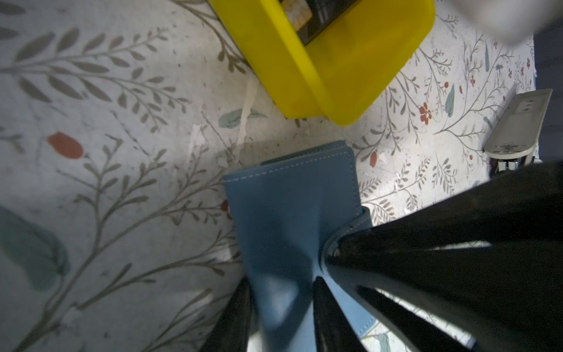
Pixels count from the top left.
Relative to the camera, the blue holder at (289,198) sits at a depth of 8 centimetres.
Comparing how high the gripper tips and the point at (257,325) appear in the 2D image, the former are higher.
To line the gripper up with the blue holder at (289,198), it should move 0 centimetres right and 4 centimetres up.
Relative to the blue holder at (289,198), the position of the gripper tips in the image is lower.
